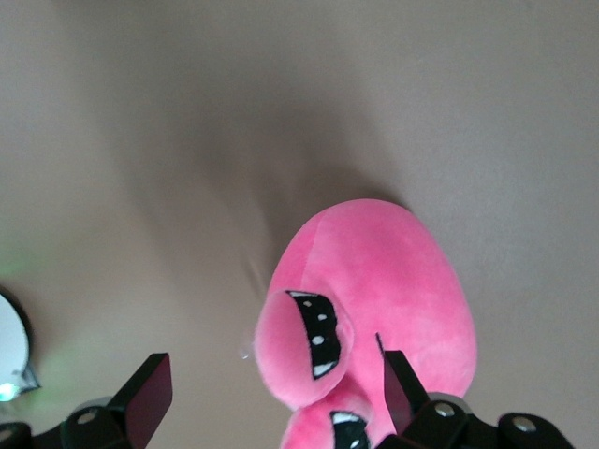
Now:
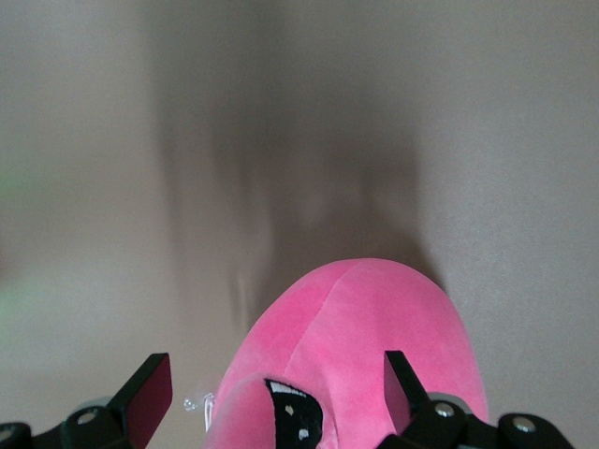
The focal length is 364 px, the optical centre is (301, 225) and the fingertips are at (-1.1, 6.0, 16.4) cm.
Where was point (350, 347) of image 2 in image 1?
[341, 259]
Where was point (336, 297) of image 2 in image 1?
[323, 231]
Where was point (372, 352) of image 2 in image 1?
[359, 256]
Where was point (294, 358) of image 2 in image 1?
[304, 280]
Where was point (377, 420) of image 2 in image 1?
[374, 301]
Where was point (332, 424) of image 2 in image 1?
[343, 311]
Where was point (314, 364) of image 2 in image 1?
[318, 279]
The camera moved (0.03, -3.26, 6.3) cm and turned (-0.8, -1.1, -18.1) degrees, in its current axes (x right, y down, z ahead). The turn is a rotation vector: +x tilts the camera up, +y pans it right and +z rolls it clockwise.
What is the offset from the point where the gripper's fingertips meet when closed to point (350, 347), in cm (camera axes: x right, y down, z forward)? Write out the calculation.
Same point in image 1: (341, 259)
Lens distortion: small
Corrected for the turn = (341, 259) rotated by (0.8, 1.1, 18.1) degrees = (336, 266)
Disparity in y = 266 - 347 = -81 px
Pixels from centre = 266 - 225 = 41 px
Depth = (focal length * move down - pixels from centre * move ahead) / disparity = (364 * (-3.26) - 41 * 6.3) / (-81) = (-1186.64 - 258.3) / (-81) = -1444.94 / (-81) = 17.8 cm
Right of the camera = (x - centre x) * depth / focal length = (350 - 301) * 17.8 / 364 = 2.4 cm
Down from the camera = (y - centre y) * depth / focal length = (347 - 225) * 17.8 / 364 = 6.0 cm
From the fingertips = (right, down, depth) - fingertips = (2.4, 6.0, 17.8) - (-1.1, 6.0, 16.4) = (3.5, 0.0, 1.4) cm
Between the fingers? maybe
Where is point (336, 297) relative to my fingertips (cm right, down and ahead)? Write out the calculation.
Same point in image 1: (323, 231)
Lens distortion: small
Corrected for the turn = (323, 231) rotated by (0.8, 1.1, 18.1) degrees = (328, 234)
Disparity in y = 234 - 297 = -63 px
Pixels from centre = 234 - 225 = 9 px
Depth = (focal length * move down - pixels from centre * move ahead) / disparity = (364 * (-3.26) - 9 * 6.3) / (-63) = (-1186.64 - 56.7) / (-63) = -1243.34 / (-63) = 19.7 cm
Right of the camera = (x - centre x) * depth / focal length = (336 - 301) * 19.7 / 364 = 1.9 cm
Down from the camera = (y - centre y) * depth / focal length = (297 - 225) * 19.7 / 364 = 3.9 cm
From the fingertips = (right, down, depth) - fingertips = (1.9, 3.9, 19.7) - (-1.1, 6.0, 16.4) = (3.0, -2.1, 3.3) cm
Between the fingers? no
